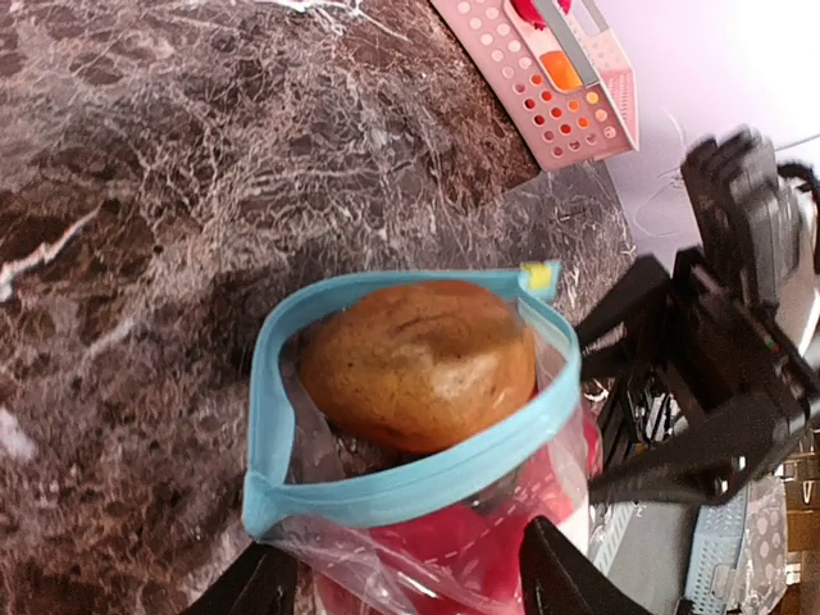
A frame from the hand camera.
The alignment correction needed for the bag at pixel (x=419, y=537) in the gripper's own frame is 2 mm to the right and 2 mm up.
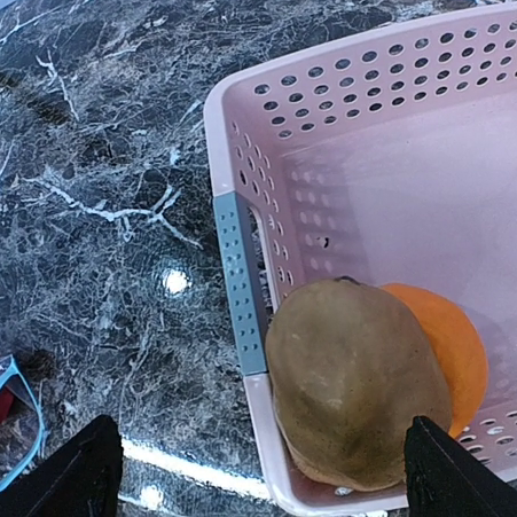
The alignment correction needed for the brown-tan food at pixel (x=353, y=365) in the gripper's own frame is 26 mm to the right and 8 mm up.
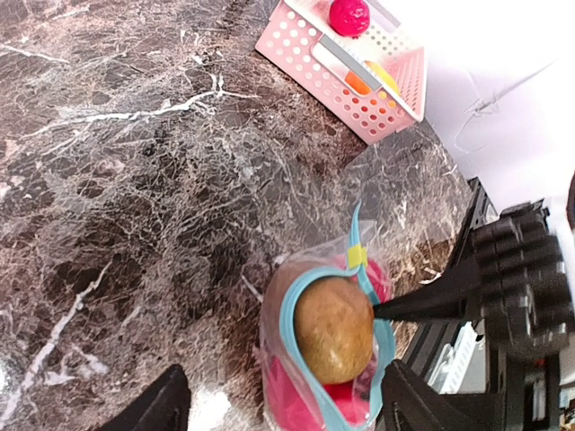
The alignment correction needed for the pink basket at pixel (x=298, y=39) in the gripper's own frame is 17 mm to the right and 142 mm up.
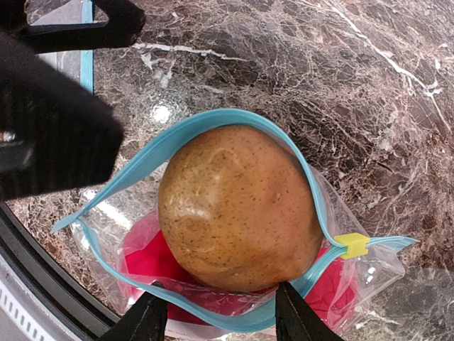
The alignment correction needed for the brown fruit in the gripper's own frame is 5 mm to the right and 43 mm up.
